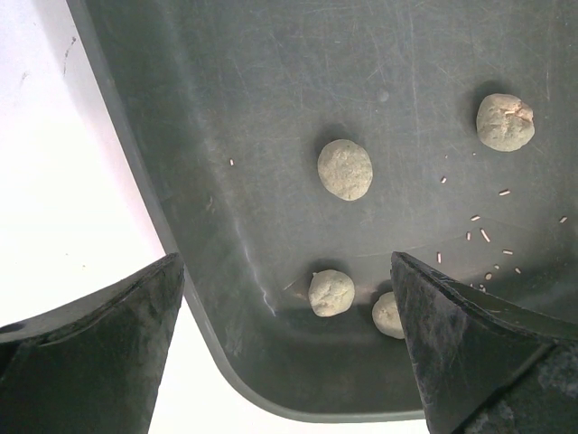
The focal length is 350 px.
Prompt: What's the range from the camera to the grey tray near column 271, row 91? Answer 'missing' if you can't see it.
Response: 209mm

Prompt: Work out how far the surface at column 422, row 144 is from the camera's viewpoint.
Response: 210mm

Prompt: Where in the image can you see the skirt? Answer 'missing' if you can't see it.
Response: missing

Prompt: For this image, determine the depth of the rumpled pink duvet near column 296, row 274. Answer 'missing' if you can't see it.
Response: missing

